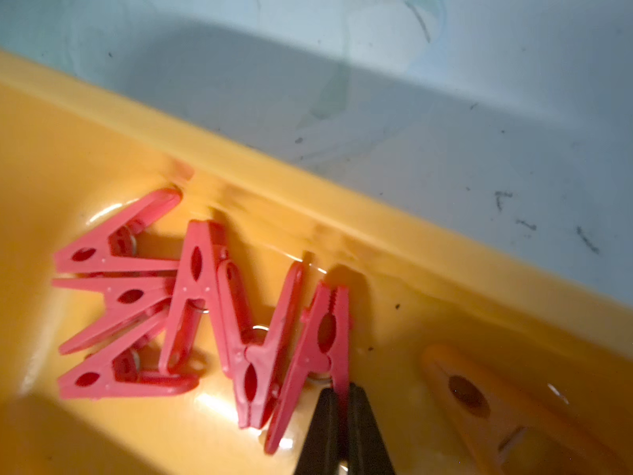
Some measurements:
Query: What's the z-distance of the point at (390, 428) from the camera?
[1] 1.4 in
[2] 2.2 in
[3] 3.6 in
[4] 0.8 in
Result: 3
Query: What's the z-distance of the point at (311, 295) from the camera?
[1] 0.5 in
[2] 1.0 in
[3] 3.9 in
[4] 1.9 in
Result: 3
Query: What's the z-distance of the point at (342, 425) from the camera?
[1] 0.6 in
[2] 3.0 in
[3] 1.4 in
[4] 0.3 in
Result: 2
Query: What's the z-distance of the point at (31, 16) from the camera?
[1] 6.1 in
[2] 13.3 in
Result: 1
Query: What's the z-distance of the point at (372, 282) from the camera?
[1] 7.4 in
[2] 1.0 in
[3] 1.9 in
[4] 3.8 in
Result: 4
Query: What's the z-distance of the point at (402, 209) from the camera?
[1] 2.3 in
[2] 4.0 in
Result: 2
